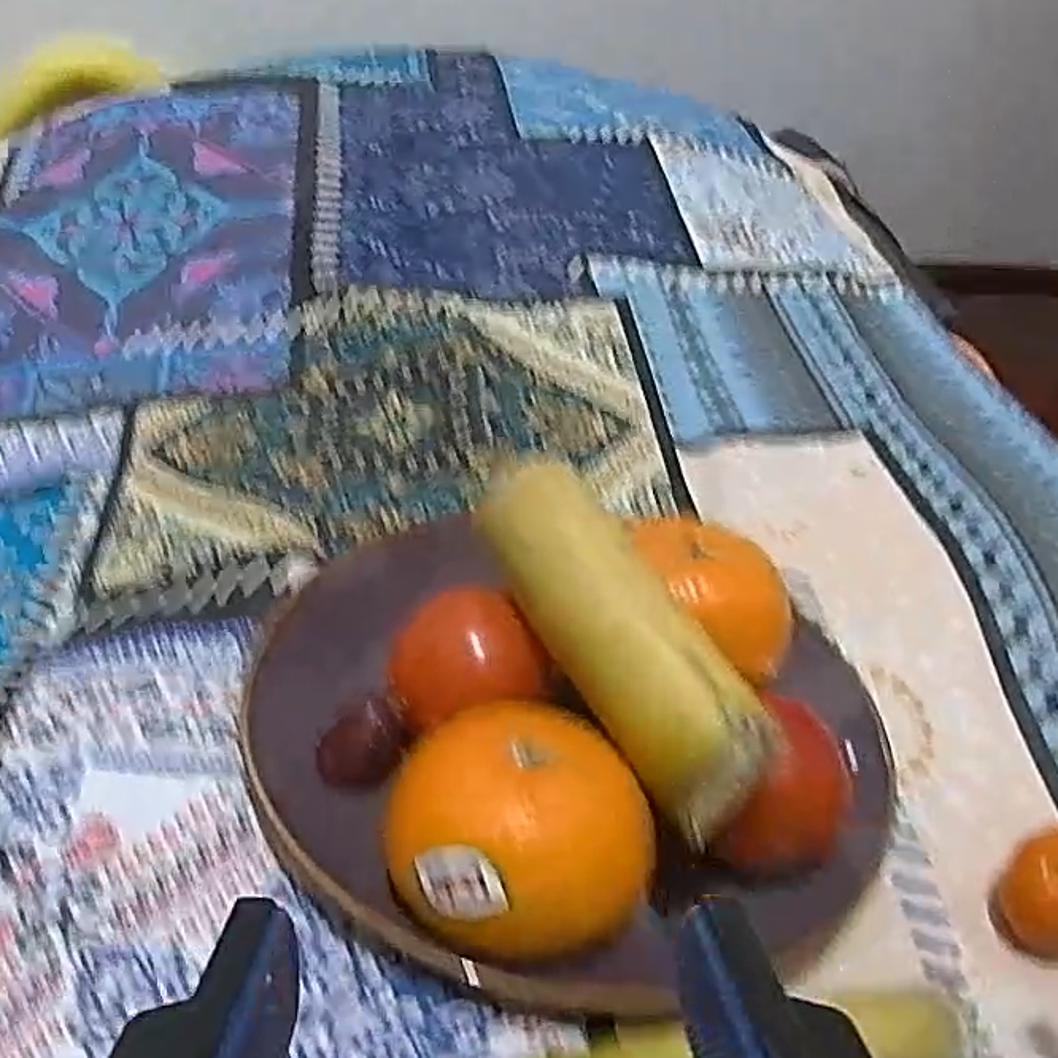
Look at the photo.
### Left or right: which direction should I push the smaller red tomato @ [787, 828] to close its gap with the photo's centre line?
left

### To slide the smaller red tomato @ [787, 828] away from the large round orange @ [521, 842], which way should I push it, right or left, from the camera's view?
right

